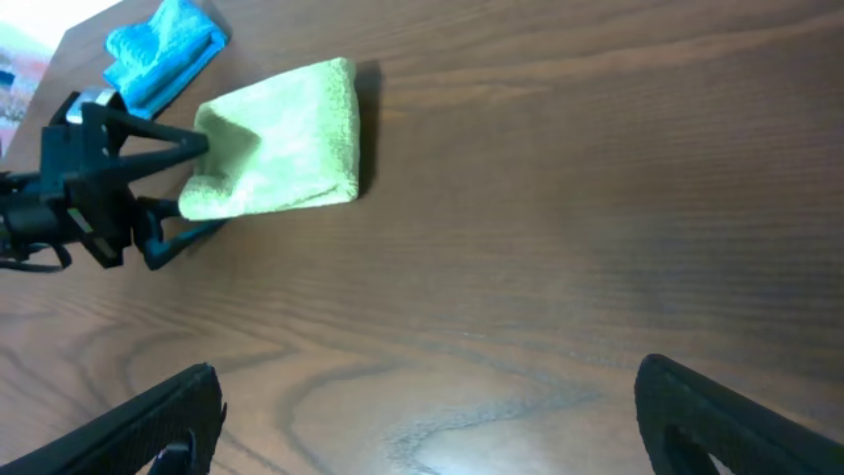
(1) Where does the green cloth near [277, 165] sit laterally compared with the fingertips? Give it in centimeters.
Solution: Left by 10.4 centimeters
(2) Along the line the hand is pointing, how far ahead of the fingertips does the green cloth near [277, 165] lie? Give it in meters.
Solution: 0.232 meters
